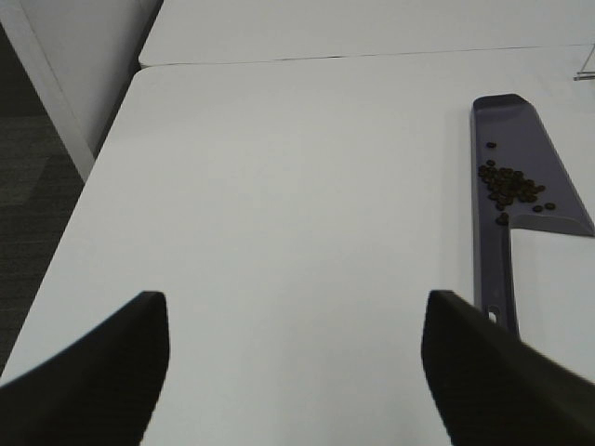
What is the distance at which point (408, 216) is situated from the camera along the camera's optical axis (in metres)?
0.48

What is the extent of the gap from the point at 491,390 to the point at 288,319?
0.33 m

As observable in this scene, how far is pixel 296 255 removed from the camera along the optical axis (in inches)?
17.85

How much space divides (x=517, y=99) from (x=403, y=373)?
392 mm

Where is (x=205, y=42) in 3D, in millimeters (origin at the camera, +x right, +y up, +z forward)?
(-139, 249, 716)

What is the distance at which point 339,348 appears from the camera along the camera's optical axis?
39.0 cm

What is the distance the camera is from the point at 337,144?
55.5 centimetres

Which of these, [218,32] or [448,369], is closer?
[448,369]

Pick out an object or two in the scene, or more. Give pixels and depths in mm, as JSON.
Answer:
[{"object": "dustpan", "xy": [510, 150], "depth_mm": 537}]

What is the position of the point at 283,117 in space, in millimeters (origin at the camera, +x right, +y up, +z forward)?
(-16, 110, 591)

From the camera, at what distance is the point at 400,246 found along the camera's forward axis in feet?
1.50

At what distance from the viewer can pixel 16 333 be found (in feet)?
3.56

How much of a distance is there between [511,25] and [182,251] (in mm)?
600

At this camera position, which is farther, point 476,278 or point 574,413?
point 476,278

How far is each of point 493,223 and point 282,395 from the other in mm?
266

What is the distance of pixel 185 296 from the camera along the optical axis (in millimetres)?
430

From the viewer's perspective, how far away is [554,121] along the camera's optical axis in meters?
0.56

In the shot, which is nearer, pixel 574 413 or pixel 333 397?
pixel 574 413
